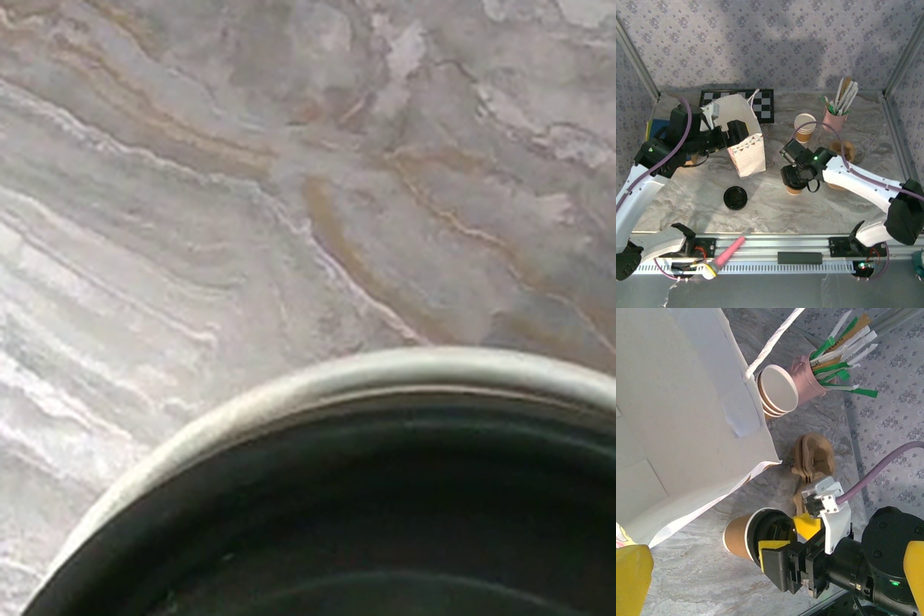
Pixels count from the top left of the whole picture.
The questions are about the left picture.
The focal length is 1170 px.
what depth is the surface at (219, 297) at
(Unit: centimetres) Around 20.5 cm.
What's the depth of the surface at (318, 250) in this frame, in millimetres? Around 203 mm.
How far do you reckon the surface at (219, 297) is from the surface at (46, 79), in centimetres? Around 4.8 cm.
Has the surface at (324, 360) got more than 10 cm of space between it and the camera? Yes.
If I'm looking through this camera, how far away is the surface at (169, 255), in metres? Around 0.206 m.
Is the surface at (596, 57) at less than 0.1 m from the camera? No.
